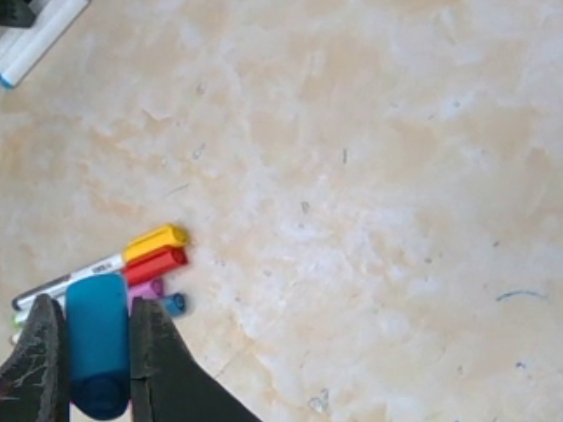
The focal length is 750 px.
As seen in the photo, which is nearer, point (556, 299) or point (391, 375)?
point (556, 299)

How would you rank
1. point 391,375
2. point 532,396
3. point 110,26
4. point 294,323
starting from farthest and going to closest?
1. point 110,26
2. point 294,323
3. point 391,375
4. point 532,396

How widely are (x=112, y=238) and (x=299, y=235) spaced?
0.129m

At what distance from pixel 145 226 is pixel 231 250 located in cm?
6.5

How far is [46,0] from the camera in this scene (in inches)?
20.30

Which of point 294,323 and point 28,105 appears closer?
point 294,323

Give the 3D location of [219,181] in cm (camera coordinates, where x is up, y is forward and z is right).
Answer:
(1.6, 41.4, -3.5)

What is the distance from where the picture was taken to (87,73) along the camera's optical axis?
0.492 m

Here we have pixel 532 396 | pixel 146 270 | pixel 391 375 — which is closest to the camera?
pixel 532 396

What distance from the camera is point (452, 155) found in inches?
13.80

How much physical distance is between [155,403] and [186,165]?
345 mm

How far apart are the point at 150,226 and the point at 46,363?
1.100 ft

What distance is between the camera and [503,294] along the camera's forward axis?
327 mm

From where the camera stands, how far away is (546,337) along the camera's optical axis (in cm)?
31.5

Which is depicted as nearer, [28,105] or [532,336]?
[532,336]

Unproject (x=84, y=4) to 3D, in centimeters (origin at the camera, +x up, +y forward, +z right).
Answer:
(14.3, 50.4, -13.6)

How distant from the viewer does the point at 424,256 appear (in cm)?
34.7

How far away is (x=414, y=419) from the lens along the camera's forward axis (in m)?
0.334

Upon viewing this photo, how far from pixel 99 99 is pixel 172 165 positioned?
3.34 inches

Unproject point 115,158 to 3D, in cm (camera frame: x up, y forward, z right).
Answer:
(3.3, 46.0, -10.4)

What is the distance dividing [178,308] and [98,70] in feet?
0.594

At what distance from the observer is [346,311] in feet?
1.180

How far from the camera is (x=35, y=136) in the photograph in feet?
1.664
